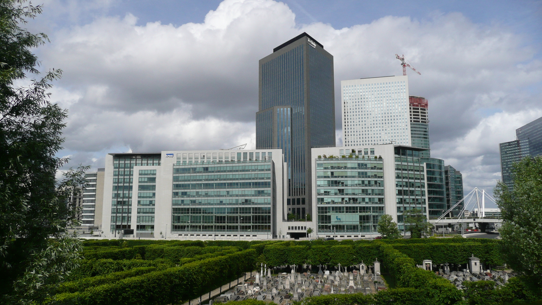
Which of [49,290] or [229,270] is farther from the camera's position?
[229,270]

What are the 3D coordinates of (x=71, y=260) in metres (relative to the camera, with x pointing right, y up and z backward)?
(-11.54, -6.25, -19.44)

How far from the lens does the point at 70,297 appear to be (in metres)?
31.4

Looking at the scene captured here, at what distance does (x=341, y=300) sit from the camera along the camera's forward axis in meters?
35.8

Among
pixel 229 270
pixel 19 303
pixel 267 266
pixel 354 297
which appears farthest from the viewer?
pixel 267 266

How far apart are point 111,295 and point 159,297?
649 cm

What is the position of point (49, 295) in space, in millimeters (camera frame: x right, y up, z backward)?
(-13062, -8412, -19781)

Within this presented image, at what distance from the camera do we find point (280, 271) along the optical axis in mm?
77250

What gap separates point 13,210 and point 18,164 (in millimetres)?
2441

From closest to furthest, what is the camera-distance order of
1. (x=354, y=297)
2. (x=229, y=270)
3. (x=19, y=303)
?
(x=19, y=303) < (x=354, y=297) < (x=229, y=270)

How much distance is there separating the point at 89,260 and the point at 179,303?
22668 mm

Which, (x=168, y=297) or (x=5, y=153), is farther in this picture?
(x=168, y=297)

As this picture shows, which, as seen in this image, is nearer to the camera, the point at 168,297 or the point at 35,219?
the point at 35,219

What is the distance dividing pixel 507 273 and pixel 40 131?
3079 inches

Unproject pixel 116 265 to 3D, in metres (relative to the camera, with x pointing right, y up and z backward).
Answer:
(-25.06, -18.40, -54.53)

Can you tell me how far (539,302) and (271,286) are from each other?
4877cm

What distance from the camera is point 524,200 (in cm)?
3534

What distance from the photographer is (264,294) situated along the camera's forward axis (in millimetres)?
50312

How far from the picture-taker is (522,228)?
1359 inches

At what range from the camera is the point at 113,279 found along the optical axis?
41.5 metres

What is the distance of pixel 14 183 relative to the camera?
17.9m

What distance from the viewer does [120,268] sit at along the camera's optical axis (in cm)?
5503

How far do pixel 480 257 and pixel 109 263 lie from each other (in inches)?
2871
